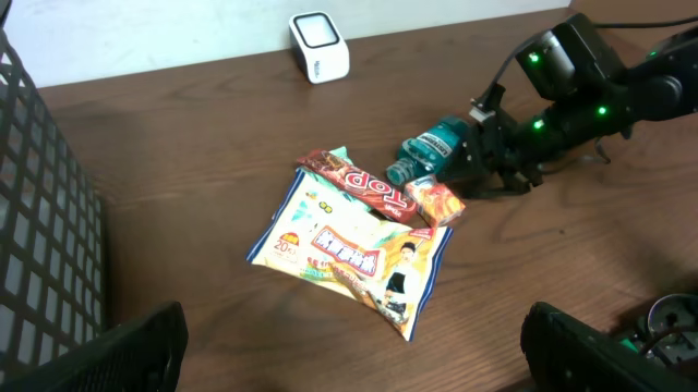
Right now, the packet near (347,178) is 15.5 inches from the gripper tips.
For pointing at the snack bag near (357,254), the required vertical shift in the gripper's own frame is down.
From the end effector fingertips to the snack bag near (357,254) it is 13.0 inches.
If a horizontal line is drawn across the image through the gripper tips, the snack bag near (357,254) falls above it.
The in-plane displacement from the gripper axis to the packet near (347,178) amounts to 0.2 inches left and 4.7 inches down.
